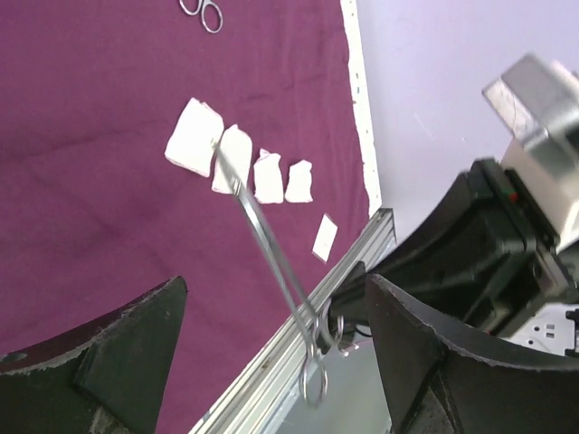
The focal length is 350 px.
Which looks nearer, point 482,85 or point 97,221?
point 97,221

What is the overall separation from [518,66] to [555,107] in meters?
0.028

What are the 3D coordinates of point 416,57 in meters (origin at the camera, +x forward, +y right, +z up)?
(0.664, 0.230, 0.309)

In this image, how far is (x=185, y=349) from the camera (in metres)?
0.358

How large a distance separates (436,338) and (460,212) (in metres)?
0.119

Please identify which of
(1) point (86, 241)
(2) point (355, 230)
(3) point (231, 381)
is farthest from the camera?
(2) point (355, 230)

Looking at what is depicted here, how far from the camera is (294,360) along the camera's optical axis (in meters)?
0.536

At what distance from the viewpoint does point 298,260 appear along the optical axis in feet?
1.719

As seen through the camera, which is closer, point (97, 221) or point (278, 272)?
point (97, 221)

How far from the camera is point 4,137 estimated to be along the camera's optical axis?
0.226 metres

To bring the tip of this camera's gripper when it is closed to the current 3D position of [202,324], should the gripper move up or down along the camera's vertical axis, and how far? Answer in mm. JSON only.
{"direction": "down", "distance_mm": 87}

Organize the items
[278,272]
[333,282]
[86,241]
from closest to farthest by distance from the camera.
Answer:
[86,241] → [278,272] → [333,282]

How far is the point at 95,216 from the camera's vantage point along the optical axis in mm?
277

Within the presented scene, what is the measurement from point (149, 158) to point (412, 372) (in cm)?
28.8

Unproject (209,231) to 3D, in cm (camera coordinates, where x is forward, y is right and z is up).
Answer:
(37.6, -9.1, -1.2)

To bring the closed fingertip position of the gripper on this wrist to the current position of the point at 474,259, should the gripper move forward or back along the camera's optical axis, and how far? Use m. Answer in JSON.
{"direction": "forward", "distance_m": 0.022}

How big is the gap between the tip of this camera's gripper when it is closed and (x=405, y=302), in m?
0.058

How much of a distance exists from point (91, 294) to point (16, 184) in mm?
97

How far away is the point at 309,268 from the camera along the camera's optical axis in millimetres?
550

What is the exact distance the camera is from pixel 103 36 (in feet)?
0.899

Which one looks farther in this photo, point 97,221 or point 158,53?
point 158,53

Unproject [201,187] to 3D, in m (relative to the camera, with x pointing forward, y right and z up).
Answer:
(0.363, -0.097, 0.033)

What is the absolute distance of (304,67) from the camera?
1.665 ft

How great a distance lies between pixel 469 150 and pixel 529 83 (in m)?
0.616

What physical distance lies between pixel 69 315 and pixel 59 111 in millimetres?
151

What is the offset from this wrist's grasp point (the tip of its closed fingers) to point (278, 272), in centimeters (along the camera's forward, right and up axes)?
(31.3, -1.4, -4.4)

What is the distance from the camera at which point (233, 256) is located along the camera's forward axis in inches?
16.11
